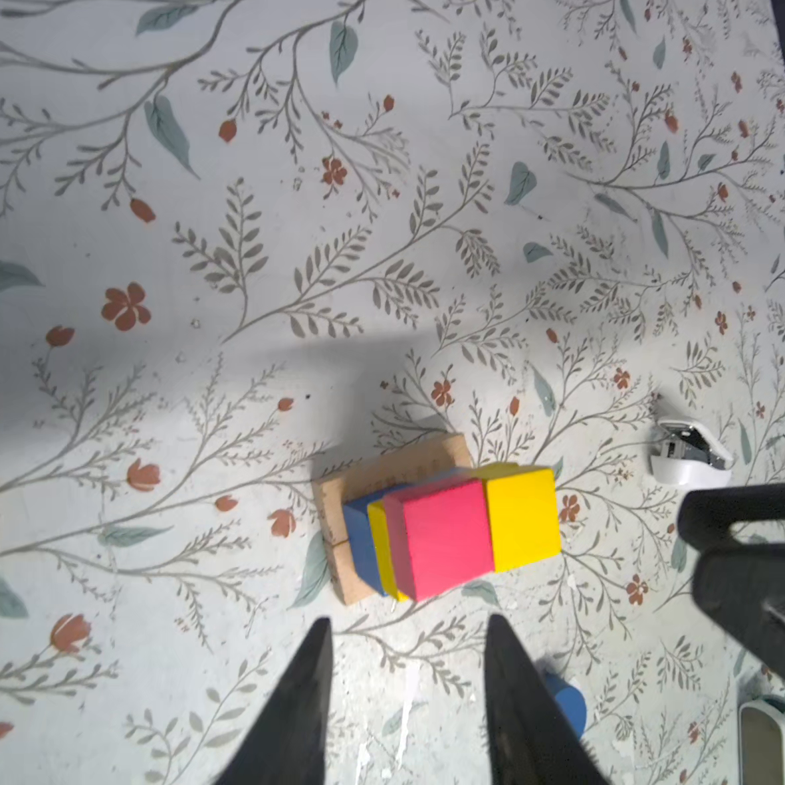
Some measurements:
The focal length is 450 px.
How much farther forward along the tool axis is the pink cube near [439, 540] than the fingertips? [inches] About 1.7 inches.
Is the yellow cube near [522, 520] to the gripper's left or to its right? Right, I think.
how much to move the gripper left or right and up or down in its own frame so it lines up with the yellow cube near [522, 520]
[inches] It's 1.6 inches right and 0.8 inches down in the gripper's frame.
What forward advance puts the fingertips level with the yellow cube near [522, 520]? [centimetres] 5.8 centimetres in the pointing direction.
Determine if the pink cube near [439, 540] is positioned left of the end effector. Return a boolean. False
